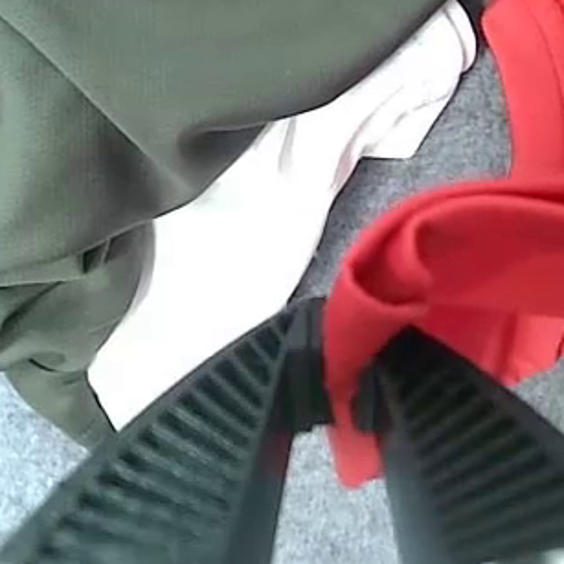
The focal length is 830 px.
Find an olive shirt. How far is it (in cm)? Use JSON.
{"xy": [96, 15], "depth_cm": 21.1}
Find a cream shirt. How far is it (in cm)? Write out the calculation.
Pixel: (269, 237)
Edge pixels: (89, 373), (475, 49)
Size in pixels = √((475 - 89)² + (373 - 49)²) = 504 px
Real size ≈ 15.2 cm
Depth = focal length · real size / size in pixels = 830 · 15.2 / 504 = 25.0 cm
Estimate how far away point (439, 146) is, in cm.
26.3
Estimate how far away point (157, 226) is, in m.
0.249
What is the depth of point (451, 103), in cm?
26.3
